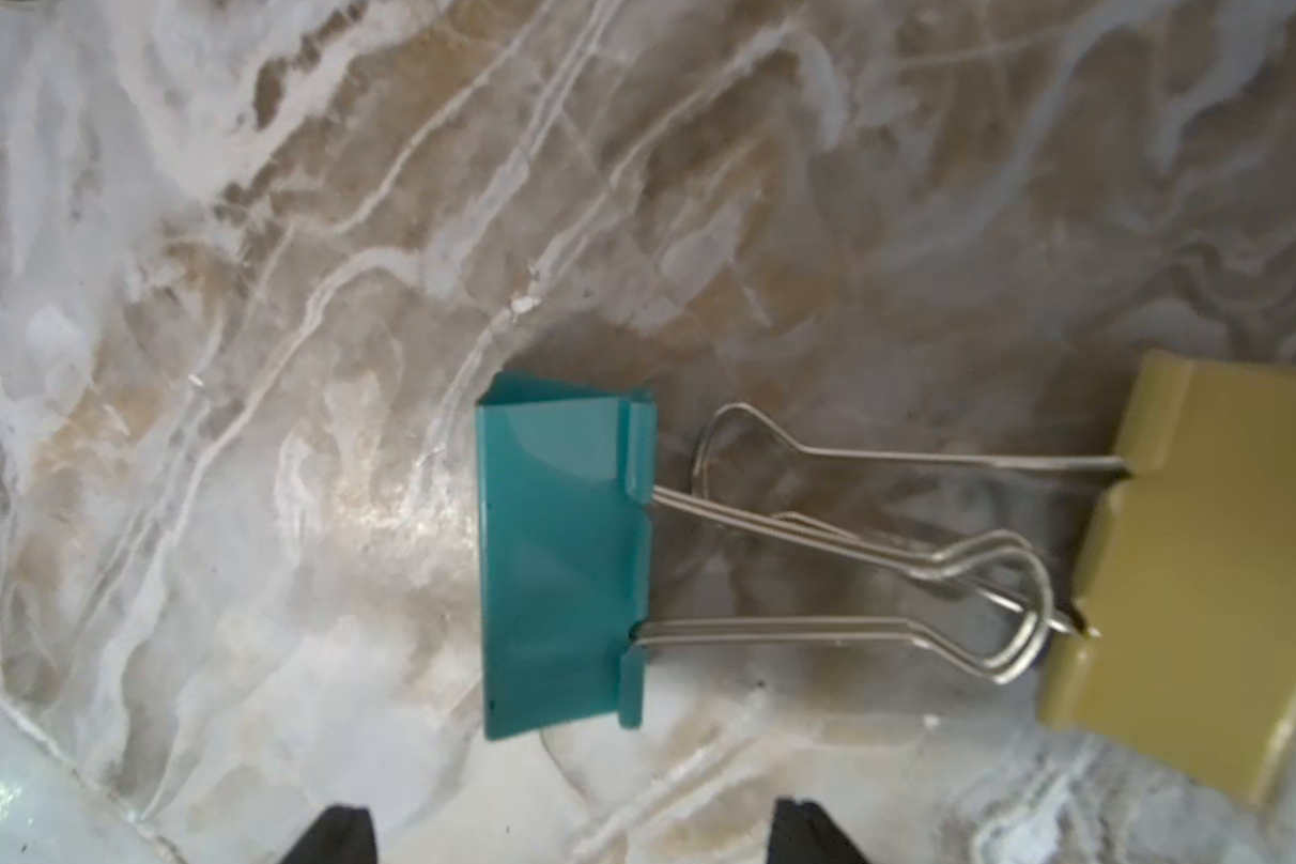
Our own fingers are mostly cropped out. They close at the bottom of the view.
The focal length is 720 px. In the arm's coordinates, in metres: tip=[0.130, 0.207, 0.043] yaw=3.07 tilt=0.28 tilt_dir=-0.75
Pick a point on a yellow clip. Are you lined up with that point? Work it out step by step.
Yellow clip: at (1231, 570)
Spot straight below the gripper: (609, 729)
Error right in the picture ~ 0.078 m
Error up in the picture ~ 0.036 m
Picture right, in the arm's axes = (cos(yaw), sin(yaw)) = (cos(3.07), sin(3.07)) = (-0.997, 0.072)
Picture up, in the arm's axes = (-sin(yaw), cos(yaw)) = (-0.072, -0.997)
Move = error right * picture right + error up * picture up = 0.078 * (-0.997, 0.072) + 0.036 * (-0.072, -0.997) = (-0.080, -0.030) m
Goal = tip + move = (0.130, 0.207) + (-0.080, -0.030) = (0.050, 0.177) m
Length of the move = sqrt((-0.080)**2 + (-0.030)**2) = 0.085 m
Lined up (within 0.02 m)? 0.085 >= 0.02, so no
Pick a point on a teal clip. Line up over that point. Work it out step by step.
Teal clip: at (557, 559)
Spot straight below the gripper: (609, 729)
Error right in the picture ~ -0.008 m
Error up in the picture ~ 0.028 m
Picture right, in the arm's axes = (cos(yaw), sin(yaw)) = (cos(3.07), sin(3.07)) = (-0.997, 0.072)
Picture up, in the arm's axes = (-sin(yaw), cos(yaw)) = (-0.072, -0.997)
Move = error right * picture right + error up * picture up = -0.008 * (-0.997, 0.072) + 0.028 * (-0.072, -0.997) = (0.006, -0.028) m
Goal = tip + move = (0.130, 0.207) + (0.006, -0.028) = (0.136, 0.179) m
Length of the move = sqrt(0.006**2 + (-0.028)**2) = 0.029 m
Already lined up (within 0.02 m)? 0.029 >= 0.02, so no
